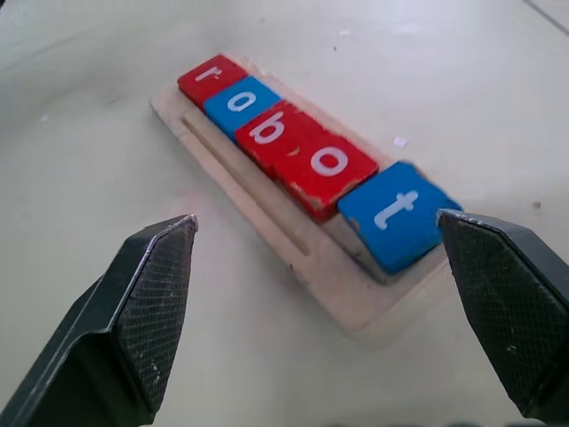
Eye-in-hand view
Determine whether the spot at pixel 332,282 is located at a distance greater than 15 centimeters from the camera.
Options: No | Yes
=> No
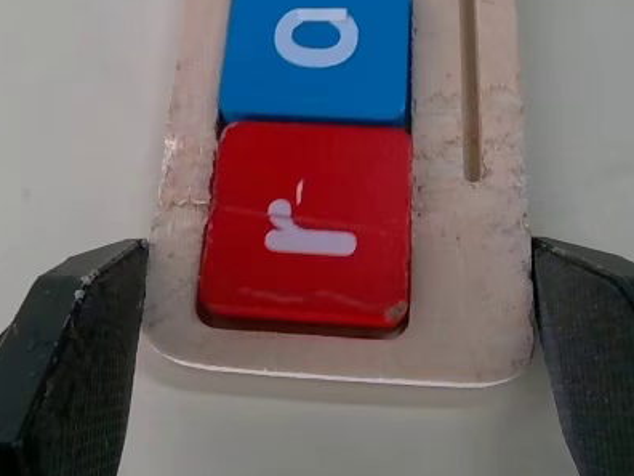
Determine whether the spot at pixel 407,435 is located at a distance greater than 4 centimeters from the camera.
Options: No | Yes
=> Yes
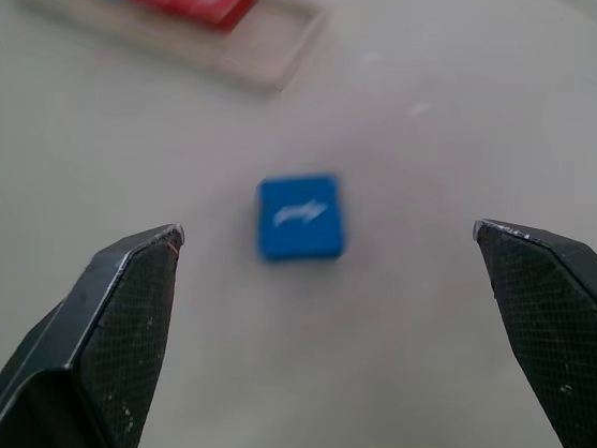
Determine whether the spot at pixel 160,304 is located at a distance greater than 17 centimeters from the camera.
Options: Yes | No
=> No
